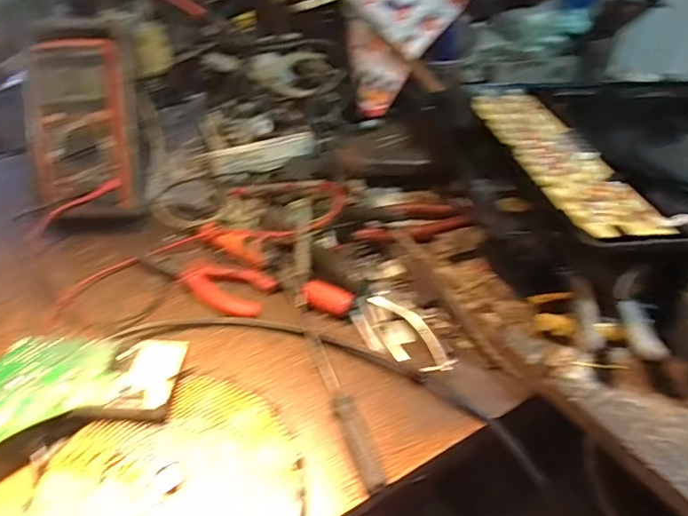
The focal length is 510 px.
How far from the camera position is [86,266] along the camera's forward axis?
509mm

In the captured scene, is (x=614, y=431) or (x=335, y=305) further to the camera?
(x=335, y=305)

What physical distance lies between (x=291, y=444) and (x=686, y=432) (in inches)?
11.36

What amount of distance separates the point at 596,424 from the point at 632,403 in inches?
1.41

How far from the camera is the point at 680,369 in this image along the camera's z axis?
403 mm

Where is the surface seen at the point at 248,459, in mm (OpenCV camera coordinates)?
(-69, 144, 358)

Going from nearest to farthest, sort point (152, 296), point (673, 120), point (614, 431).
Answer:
point (614, 431) < point (152, 296) < point (673, 120)

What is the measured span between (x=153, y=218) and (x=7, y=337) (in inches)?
7.17

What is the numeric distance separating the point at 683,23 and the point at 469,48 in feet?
1.228

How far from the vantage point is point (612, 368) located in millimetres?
417

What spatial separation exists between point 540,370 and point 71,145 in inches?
20.30

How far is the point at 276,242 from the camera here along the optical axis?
1.718 ft

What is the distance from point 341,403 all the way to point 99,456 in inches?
7.01

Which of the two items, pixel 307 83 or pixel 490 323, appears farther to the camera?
pixel 307 83

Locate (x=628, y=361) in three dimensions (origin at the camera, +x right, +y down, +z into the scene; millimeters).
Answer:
(231, 84, 417)

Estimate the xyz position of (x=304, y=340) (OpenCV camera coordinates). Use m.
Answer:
(-0.036, 0.074, 0.450)

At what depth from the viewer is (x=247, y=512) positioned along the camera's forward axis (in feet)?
1.094

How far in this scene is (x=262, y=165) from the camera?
0.634 meters

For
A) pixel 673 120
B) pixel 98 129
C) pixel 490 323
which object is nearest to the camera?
pixel 490 323

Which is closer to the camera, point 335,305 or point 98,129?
point 335,305

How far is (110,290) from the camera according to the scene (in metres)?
0.490

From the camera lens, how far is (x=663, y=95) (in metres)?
0.632

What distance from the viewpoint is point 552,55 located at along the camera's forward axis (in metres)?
0.727
